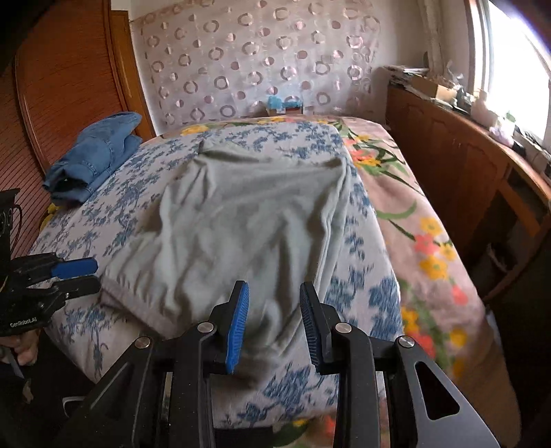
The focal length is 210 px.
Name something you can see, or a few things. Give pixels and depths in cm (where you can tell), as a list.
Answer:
- cluttered wooden cabinet [465,165]
- pink flowered blanket [413,214]: 54.2 cm
- pants [241,224]: 18.8 cm
- wooden panel [52,86]

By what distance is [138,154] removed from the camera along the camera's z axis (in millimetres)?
376

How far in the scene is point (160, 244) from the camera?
0.177 metres

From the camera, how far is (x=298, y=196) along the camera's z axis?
0.204 metres

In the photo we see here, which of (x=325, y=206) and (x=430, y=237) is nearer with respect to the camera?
(x=325, y=206)

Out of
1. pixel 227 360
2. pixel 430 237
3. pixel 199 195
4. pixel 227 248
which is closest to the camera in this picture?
pixel 227 360

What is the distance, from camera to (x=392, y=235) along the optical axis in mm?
501

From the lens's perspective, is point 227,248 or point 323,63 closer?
point 227,248

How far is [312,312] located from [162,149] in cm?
40.4

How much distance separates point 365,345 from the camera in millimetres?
66

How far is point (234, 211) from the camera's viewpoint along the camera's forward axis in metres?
0.201

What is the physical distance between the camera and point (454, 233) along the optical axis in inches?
37.17

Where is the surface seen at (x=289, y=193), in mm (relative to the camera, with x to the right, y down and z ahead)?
(19, -46, 208)

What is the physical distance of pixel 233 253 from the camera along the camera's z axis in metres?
0.168

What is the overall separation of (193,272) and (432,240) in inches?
22.90

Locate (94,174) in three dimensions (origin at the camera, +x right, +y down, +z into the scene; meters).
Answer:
(-0.366, -0.139, 0.334)

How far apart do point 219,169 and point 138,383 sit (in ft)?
0.786

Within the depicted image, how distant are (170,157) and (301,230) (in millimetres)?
269
